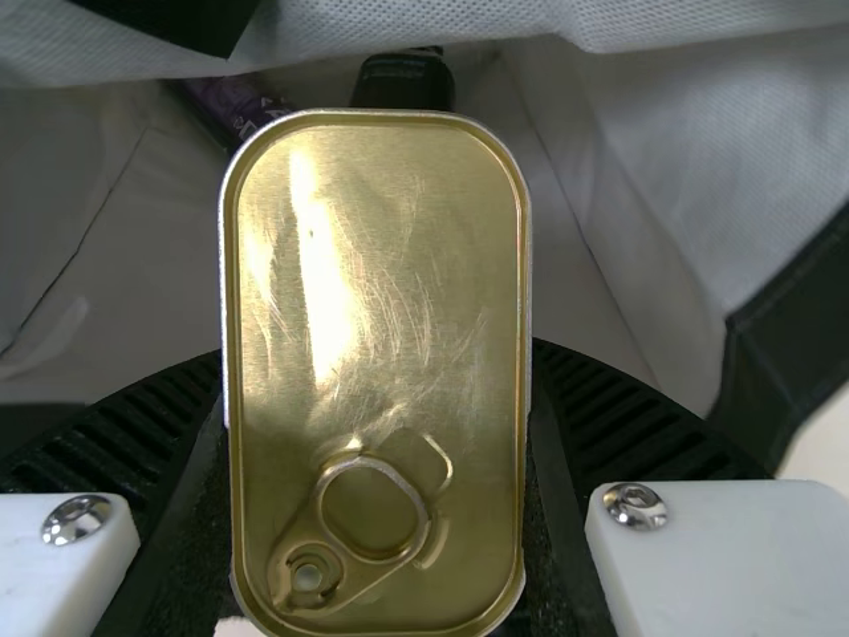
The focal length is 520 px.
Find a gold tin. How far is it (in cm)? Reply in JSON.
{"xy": [376, 226], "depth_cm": 8.7}
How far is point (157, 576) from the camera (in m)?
0.06
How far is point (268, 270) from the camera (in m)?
0.09
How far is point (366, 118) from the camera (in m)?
0.09
